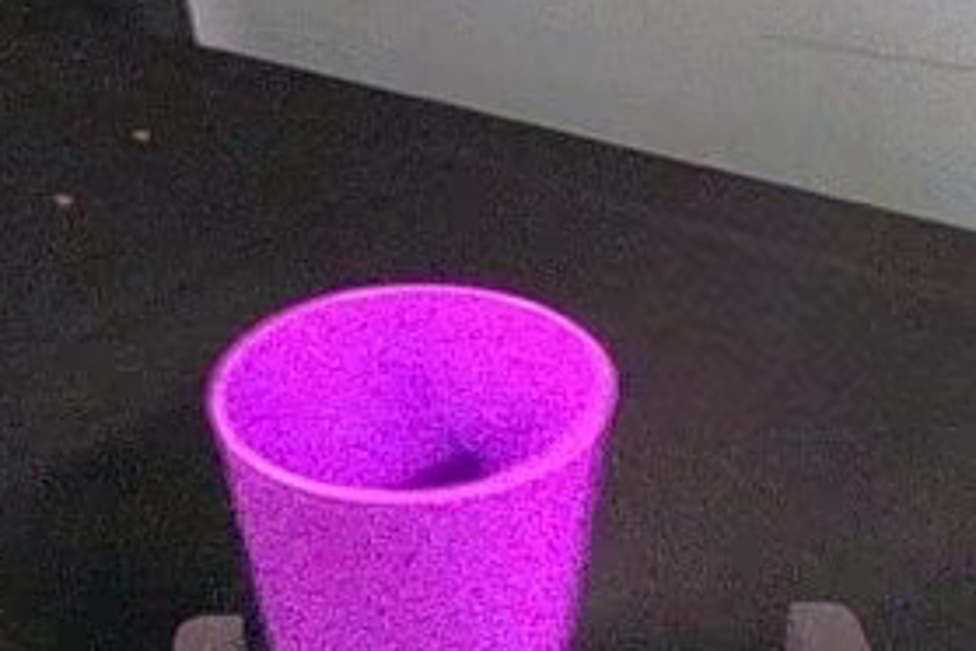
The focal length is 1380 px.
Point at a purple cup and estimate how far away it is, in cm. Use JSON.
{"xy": [411, 435], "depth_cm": 26.0}
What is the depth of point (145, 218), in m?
0.474
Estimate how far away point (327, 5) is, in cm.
100.5
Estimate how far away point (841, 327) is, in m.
0.397
